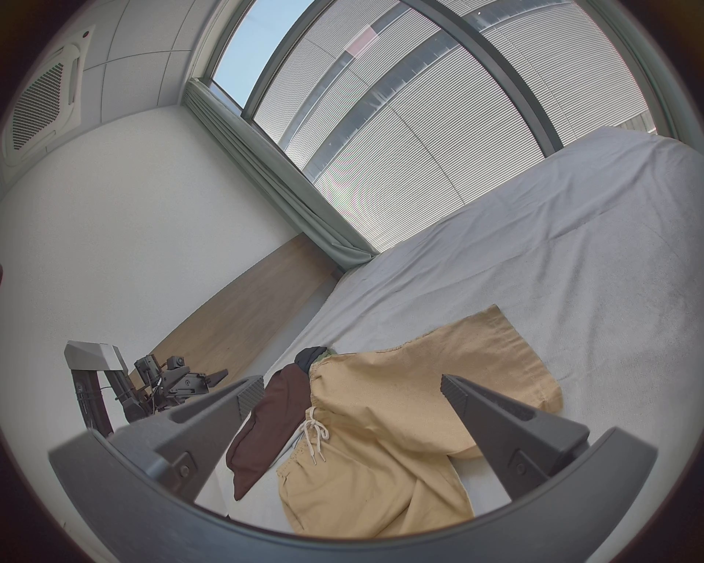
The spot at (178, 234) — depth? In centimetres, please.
86.3

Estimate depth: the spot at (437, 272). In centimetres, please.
56.5

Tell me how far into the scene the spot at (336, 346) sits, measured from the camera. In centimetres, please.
62.4

